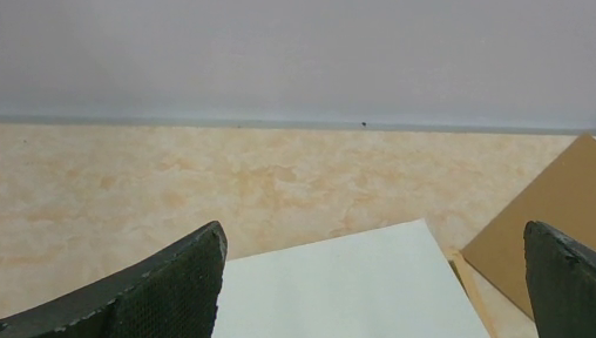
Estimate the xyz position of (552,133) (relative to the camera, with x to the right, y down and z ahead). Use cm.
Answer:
(43.8, -6.2, 82.1)

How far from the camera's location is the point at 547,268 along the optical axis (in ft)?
0.389

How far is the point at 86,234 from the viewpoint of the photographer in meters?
0.558

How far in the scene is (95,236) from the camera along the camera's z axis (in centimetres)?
55.7

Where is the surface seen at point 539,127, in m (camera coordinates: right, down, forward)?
(0.416, -0.072, 0.825)

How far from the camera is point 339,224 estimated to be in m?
0.614

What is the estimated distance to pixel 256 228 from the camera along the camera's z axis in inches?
23.34

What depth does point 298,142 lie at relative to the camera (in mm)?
694

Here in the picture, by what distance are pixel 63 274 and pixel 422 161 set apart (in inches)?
17.96

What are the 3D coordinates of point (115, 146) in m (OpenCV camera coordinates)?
(-0.213, -0.027, 0.641)

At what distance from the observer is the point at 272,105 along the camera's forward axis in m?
0.709

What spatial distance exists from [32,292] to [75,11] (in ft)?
0.950

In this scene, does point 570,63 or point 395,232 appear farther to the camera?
point 570,63

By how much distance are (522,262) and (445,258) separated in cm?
10.9

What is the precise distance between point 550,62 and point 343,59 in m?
0.329

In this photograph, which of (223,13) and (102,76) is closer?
(223,13)

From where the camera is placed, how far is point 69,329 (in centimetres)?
7.9

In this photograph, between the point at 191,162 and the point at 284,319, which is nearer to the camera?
the point at 284,319

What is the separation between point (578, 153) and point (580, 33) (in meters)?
0.202

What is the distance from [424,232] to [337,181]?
0.426ft

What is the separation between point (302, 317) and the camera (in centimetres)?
52.8

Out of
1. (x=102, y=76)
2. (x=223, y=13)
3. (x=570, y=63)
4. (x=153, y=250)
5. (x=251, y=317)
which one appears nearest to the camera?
(x=251, y=317)

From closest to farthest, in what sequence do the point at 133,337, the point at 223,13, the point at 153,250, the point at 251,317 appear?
1. the point at 133,337
2. the point at 251,317
3. the point at 153,250
4. the point at 223,13
